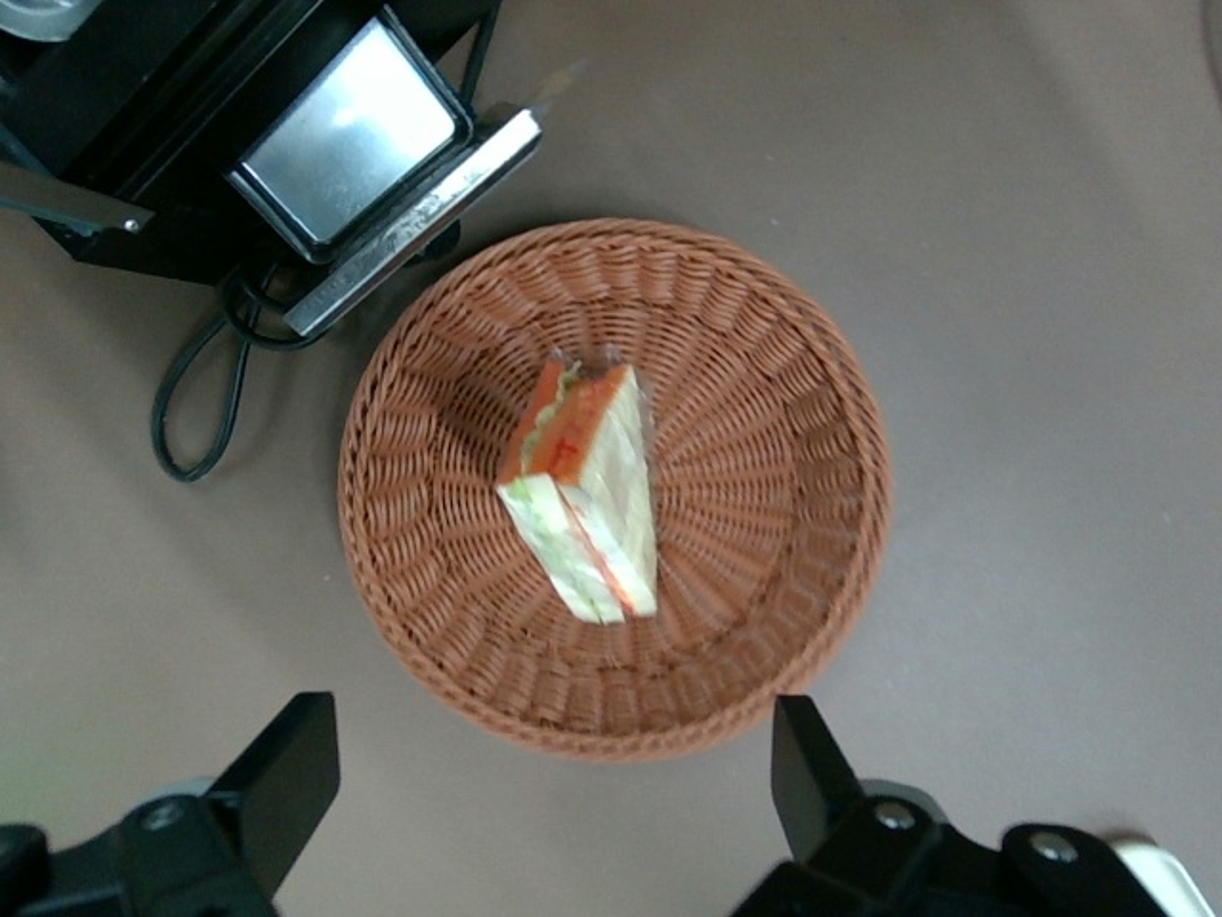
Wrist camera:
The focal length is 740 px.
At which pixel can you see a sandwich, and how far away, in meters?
column 583, row 497, 0.318 m
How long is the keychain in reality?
There isn't a keychain in this view.
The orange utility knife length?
I'd need a view that shows the orange utility knife, and this one doesn't.
